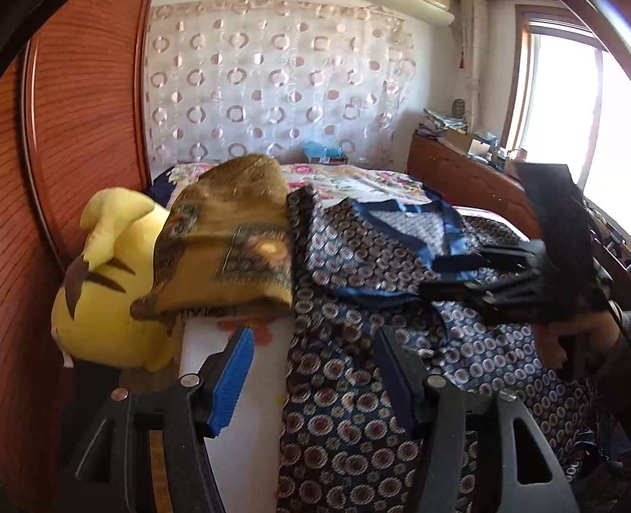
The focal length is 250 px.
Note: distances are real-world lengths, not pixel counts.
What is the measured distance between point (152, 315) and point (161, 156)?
7.138ft

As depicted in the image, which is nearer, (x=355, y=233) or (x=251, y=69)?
(x=355, y=233)

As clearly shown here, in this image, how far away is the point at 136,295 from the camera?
1.184 ft

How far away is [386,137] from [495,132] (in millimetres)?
1040

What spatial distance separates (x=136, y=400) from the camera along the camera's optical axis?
5.9 centimetres

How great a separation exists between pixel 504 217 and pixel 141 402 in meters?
1.850

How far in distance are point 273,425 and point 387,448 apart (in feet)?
0.274

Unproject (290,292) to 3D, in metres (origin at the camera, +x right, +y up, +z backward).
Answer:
(-0.023, -0.033, -0.230)

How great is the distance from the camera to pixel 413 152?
7.317 feet

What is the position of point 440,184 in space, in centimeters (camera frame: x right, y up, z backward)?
(105.6, 61.5, -192.4)

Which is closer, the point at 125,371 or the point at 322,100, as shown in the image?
the point at 125,371

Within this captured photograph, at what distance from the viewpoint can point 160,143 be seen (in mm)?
1736

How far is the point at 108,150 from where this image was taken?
0.665 meters

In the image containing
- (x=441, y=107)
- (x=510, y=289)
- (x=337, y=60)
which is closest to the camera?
(x=510, y=289)

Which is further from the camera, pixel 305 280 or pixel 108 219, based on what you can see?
pixel 108 219

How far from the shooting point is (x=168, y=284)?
22.9 centimetres

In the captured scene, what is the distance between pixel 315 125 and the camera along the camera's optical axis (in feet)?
6.513

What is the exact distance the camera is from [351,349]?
0.658 feet

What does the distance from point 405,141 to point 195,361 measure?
2553 mm

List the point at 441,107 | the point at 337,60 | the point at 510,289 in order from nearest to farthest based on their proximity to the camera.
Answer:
the point at 510,289
the point at 337,60
the point at 441,107

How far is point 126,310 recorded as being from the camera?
331 mm

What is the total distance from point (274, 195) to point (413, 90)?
2.357 metres

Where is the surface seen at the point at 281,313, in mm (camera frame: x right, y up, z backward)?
(-32, -52, -230)
